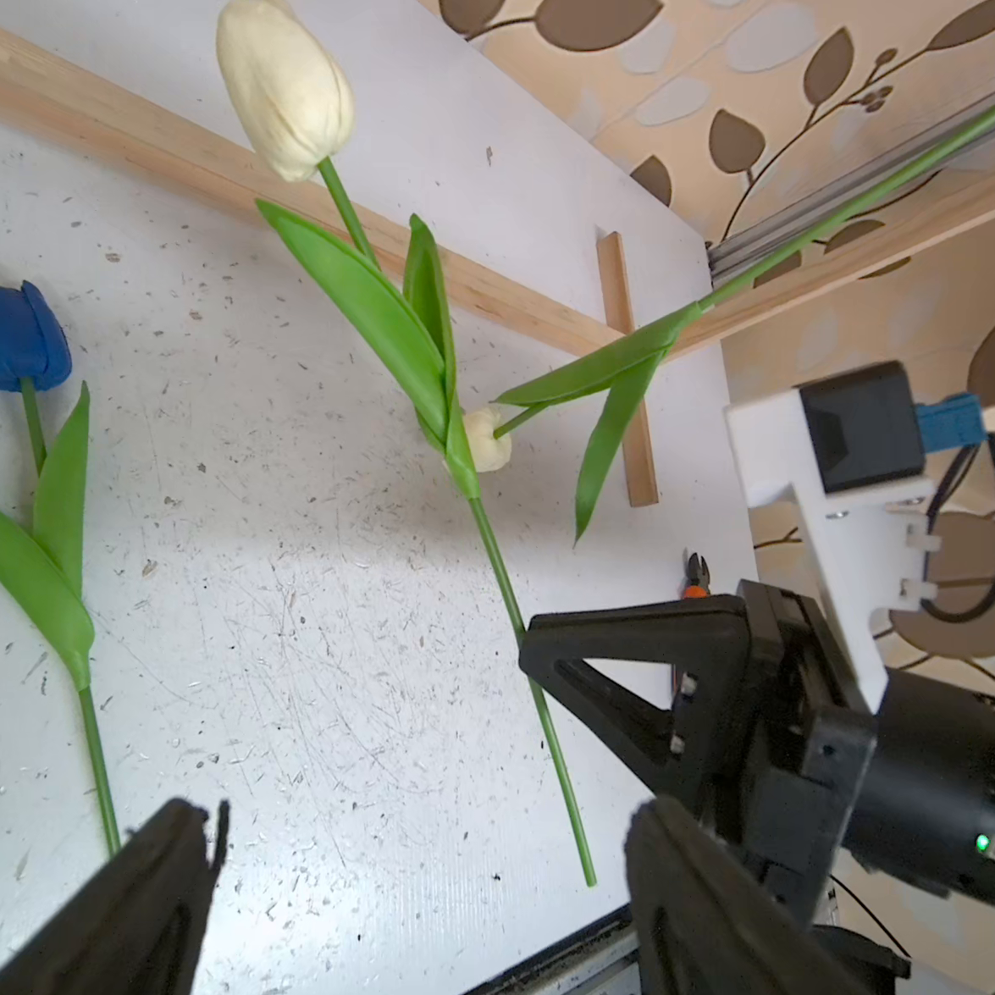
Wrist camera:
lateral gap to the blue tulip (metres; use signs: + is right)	-0.173
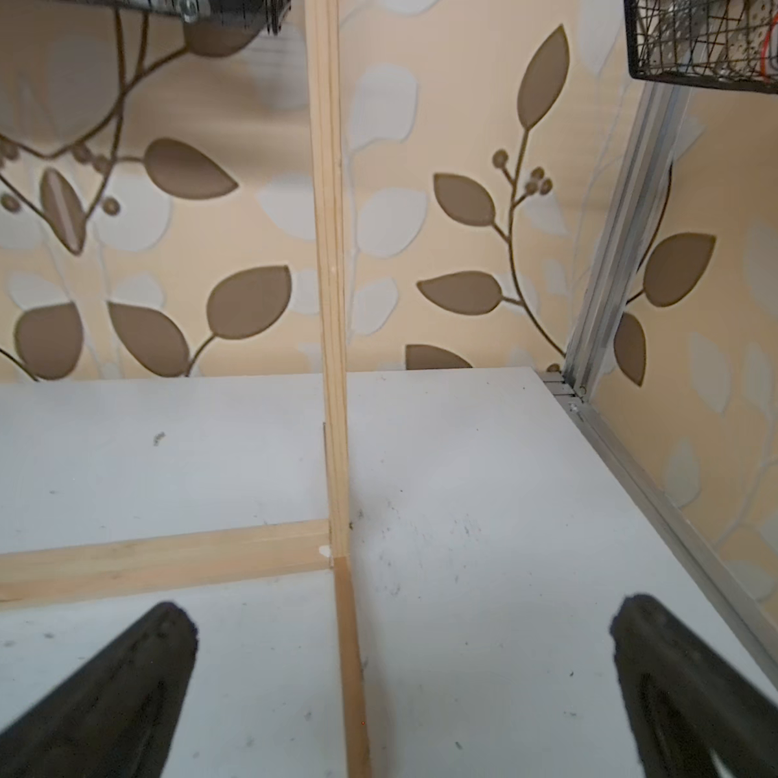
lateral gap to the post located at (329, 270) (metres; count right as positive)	-0.031
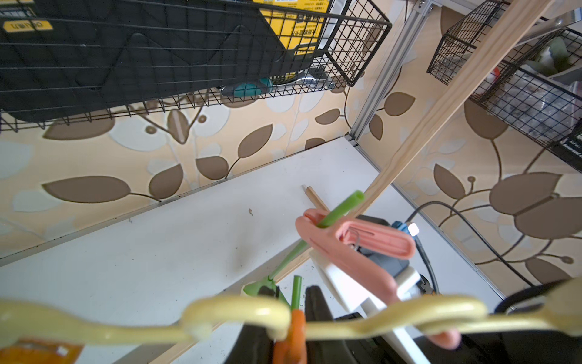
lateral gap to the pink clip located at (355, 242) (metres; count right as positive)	0.040
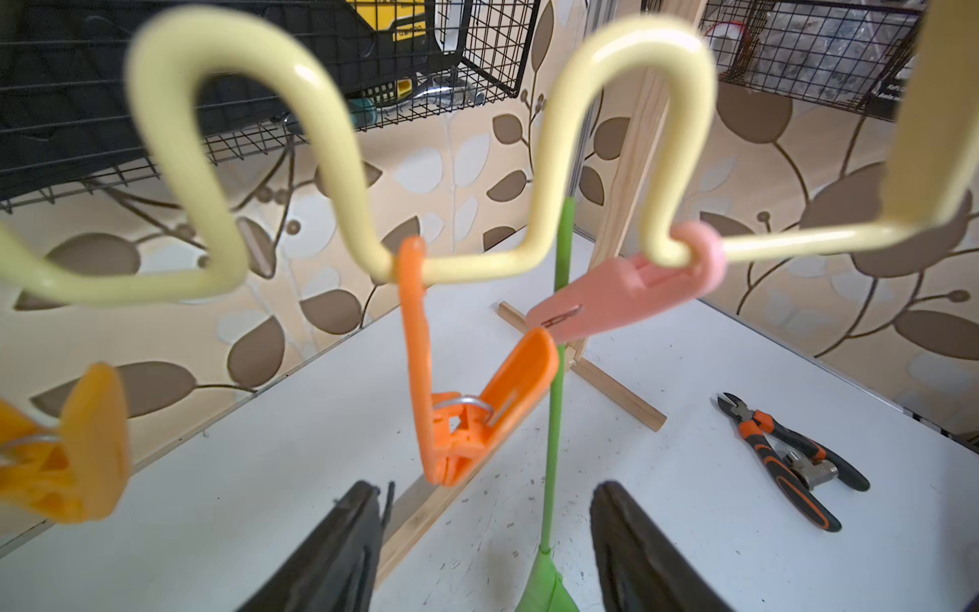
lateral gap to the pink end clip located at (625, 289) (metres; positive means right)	0.033
